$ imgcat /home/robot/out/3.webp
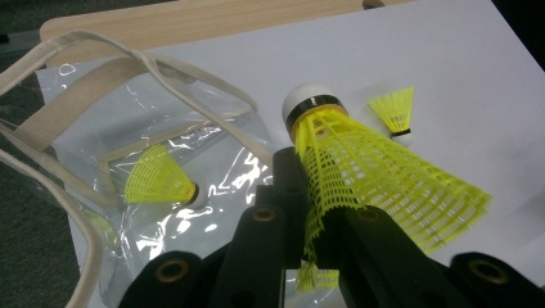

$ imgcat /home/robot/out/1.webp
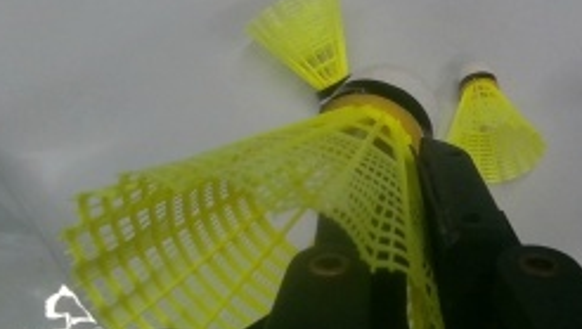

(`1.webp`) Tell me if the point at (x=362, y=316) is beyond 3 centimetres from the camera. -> yes
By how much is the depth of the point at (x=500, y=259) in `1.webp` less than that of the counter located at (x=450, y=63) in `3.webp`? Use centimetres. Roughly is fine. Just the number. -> 42
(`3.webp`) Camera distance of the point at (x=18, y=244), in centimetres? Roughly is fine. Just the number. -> 86
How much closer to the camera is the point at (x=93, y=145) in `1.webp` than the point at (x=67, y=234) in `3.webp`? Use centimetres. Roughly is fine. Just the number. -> 58
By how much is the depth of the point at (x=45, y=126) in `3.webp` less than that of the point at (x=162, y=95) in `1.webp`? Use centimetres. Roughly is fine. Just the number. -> 9
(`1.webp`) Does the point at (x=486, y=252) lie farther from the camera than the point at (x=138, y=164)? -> no
